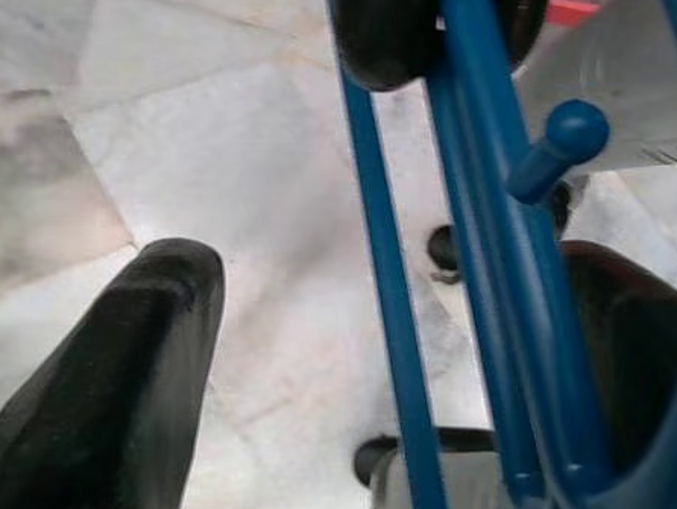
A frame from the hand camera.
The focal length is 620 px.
In this image, the depth of the point at <407, 72> is roughly 9.6 cm.
The range from the camera to the point at <308, 275> is 81.3 cm.
Subtracting the depth of the point at <201, 290> from that of the point at <50, 211> gives 76.8 cm.
Measured from the camera, the point at <283, 321> is 80.1 cm away.
From the point at <308, 275> to the point at <201, 290> it is 72.5 cm.
In the comparison between the point at <642, 480> and the point at <62, 196>, the closer to the camera is the point at <642, 480>.
In the real scene, the point at <283, 321> and the point at <50, 211> are separated by 36.5 cm, point to point.
